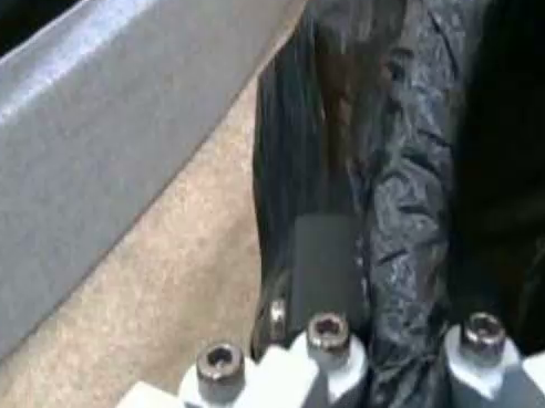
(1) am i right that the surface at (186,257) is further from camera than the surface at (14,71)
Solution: Yes.
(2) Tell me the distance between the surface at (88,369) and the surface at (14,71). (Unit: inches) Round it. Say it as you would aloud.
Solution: Eight inches.
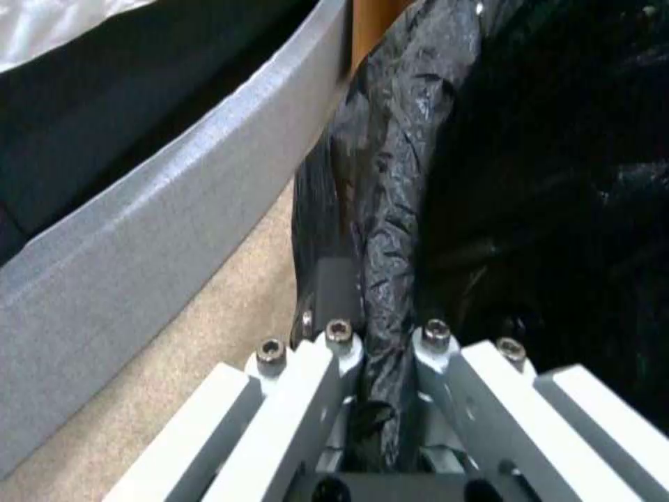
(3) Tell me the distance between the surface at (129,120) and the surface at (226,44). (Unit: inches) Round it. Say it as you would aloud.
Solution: Seven inches.
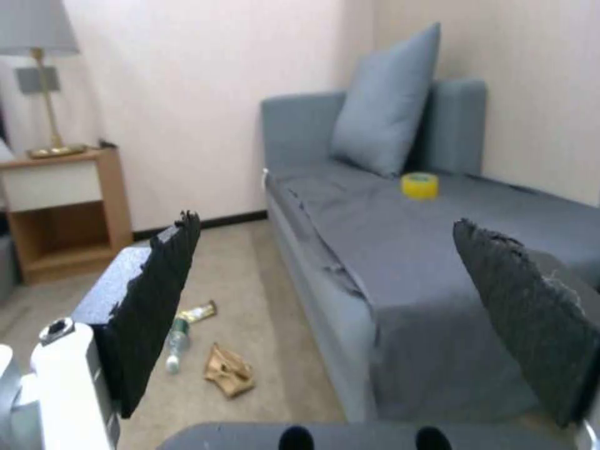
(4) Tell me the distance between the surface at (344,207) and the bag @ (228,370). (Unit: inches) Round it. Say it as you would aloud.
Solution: Twenty inches.
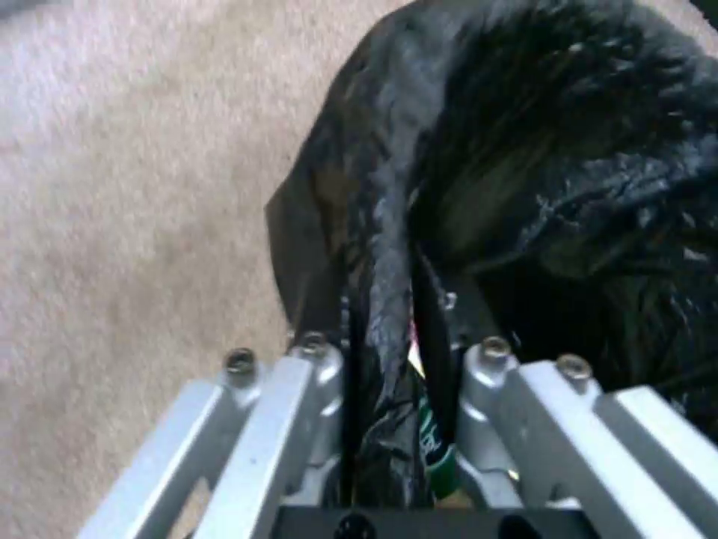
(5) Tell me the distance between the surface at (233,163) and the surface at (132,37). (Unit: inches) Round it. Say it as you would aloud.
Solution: Six inches.
